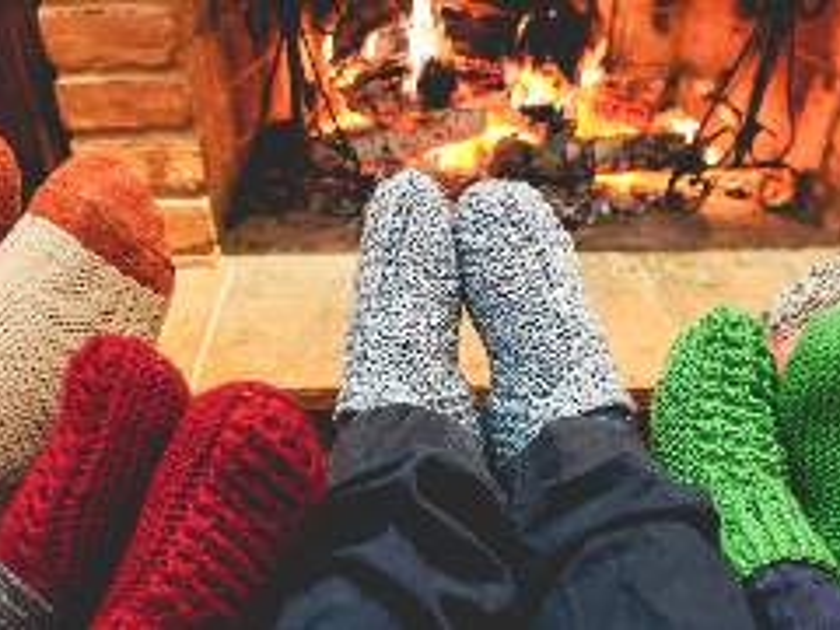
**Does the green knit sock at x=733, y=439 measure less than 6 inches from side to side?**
yes

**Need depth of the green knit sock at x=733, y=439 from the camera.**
0.704 meters

